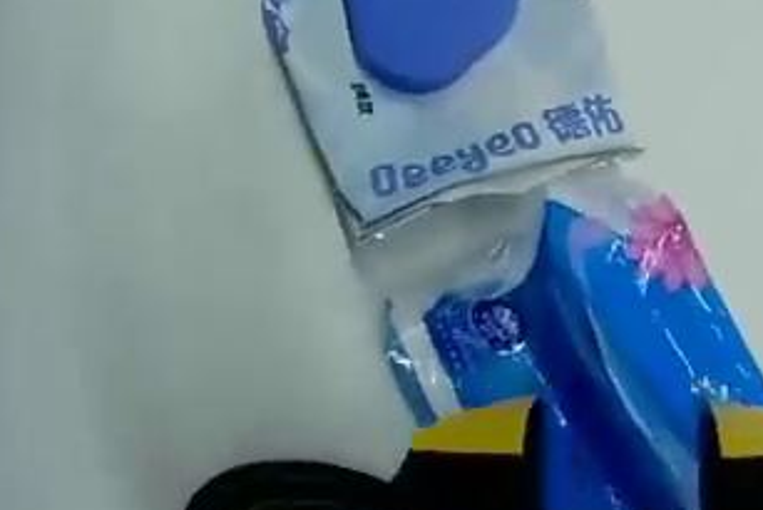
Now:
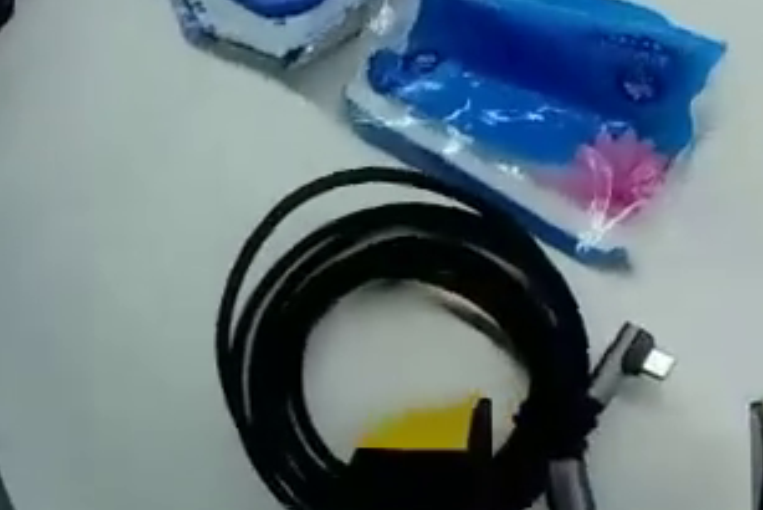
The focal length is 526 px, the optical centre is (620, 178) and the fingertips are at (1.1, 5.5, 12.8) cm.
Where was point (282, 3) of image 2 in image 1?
[380, 69]
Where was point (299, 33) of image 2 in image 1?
[381, 148]
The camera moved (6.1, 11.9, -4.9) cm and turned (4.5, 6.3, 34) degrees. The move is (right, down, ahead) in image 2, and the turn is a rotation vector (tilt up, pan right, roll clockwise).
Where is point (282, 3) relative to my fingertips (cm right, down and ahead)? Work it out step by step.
Same point in image 1: (380, 69)
Lens distortion: too large to triangulate
Depth ≈ 21.0 cm
Right of the camera ≈ -16.7 cm
Down from the camera ≈ -8.6 cm
Offset = (right, down, depth) − fingertips = (-16.7, -8.6, 21.0) − (1.1, 5.5, 12.8) = (-17.8, -14.1, 8.2) cm
Is that point where the fingertips would close? no
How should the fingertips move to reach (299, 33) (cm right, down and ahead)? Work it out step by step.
Same point in image 1: (381, 148)
Lens distortion: too large to triangulate
Depth ≈ 19.7 cm
Right of the camera ≈ -14.3 cm
Down from the camera ≈ -6.5 cm
Offset = (right, down, depth) − fingertips = (-14.3, -6.5, 19.7) − (1.1, 5.5, 12.8) = (-15.4, -12.0, 6.9) cm
Is that point where the fingertips would close? no
